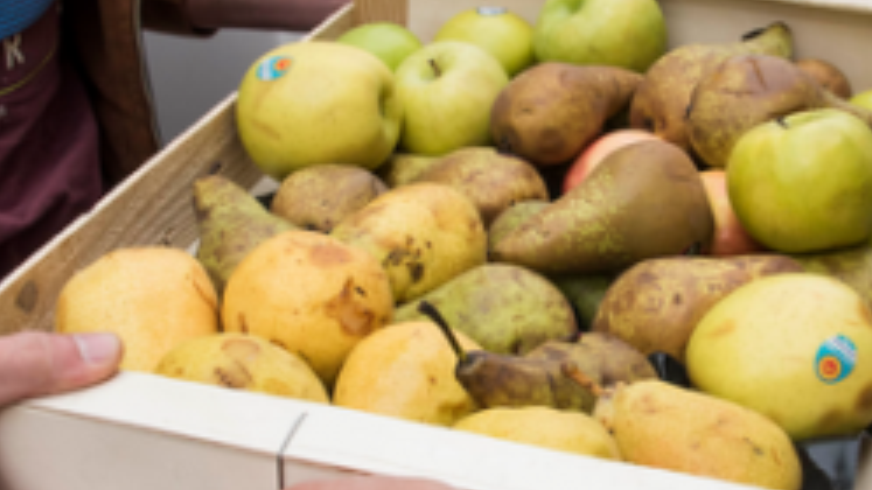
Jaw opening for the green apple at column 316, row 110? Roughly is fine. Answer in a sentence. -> Width-wise, the green apple at column 316, row 110 comes in at 3 inches.
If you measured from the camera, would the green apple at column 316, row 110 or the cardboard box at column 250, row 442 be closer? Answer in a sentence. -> From the camera's viewpoint, the closer of the green apple at column 316, row 110 and the cardboard box at column 250, row 442 is the cardboard box.
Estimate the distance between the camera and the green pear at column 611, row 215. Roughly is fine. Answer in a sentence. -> The green pear at column 611, row 215 has a depth from the camera of 28 inches.
